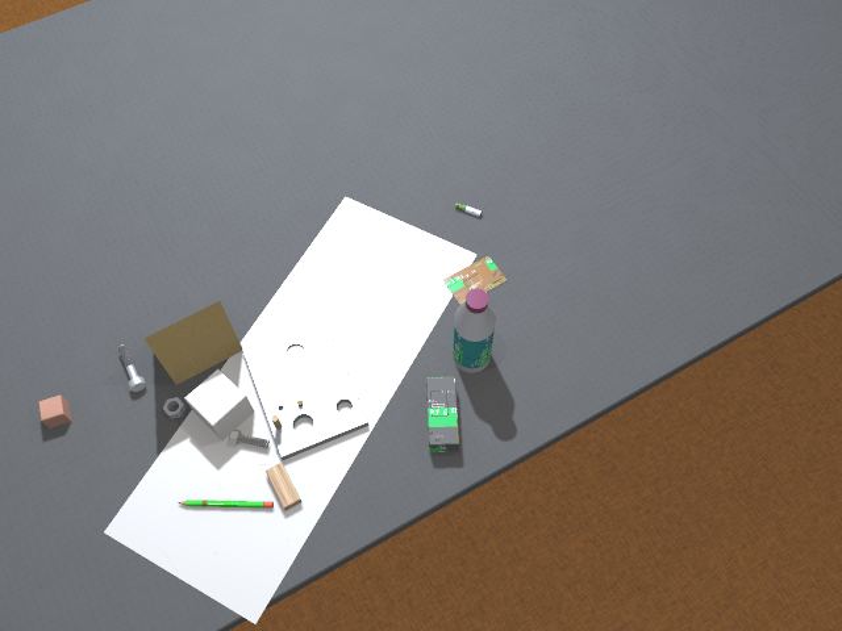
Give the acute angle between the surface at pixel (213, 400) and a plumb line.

approx. 90 degrees

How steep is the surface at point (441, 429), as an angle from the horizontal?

approx. 0 degrees

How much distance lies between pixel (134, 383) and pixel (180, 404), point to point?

approx. 7.5 centimeters

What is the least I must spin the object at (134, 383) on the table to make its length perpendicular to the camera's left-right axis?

approx. 28 degrees

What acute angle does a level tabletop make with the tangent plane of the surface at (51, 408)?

approx. 1 degree

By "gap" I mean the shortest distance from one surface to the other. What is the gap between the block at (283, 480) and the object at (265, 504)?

approx. 0.9 centimeters

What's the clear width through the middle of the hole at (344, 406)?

approx. 2.3 centimeters

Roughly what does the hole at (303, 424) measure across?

approx. 3.0 centimeters

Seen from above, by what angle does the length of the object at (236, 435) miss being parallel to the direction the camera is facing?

approx. 76 degrees

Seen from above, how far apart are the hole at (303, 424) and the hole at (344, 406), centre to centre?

approx. 6.2 centimeters

